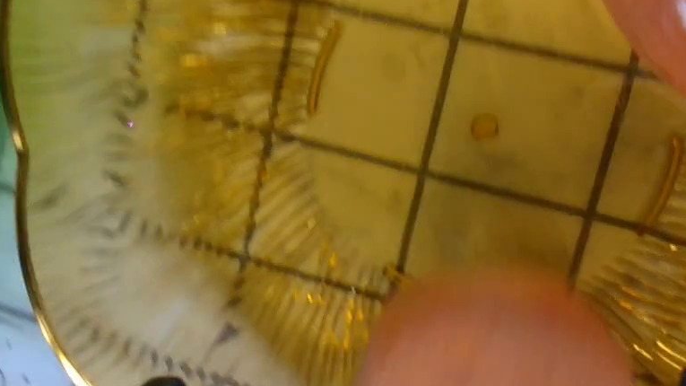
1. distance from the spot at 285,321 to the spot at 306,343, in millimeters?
Straight line: 9 mm.
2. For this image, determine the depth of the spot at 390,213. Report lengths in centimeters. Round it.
About 23 cm.
